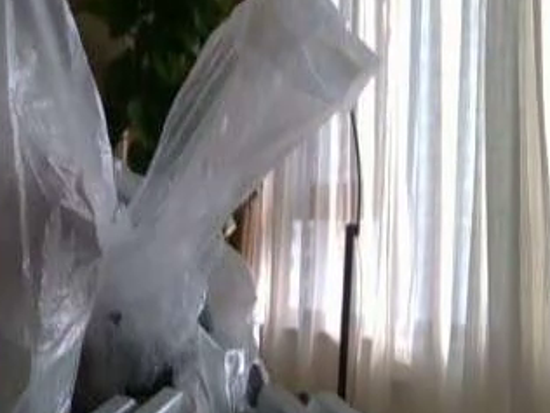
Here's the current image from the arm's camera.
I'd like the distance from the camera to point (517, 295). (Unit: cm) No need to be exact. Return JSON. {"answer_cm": 212}
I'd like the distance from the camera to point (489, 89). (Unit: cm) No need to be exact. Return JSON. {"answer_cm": 228}
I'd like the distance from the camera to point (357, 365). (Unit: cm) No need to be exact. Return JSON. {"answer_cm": 236}
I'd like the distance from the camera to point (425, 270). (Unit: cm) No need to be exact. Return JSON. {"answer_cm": 231}
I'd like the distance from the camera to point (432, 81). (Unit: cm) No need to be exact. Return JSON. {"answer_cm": 241}
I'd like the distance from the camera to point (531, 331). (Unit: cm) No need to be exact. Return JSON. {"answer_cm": 209}
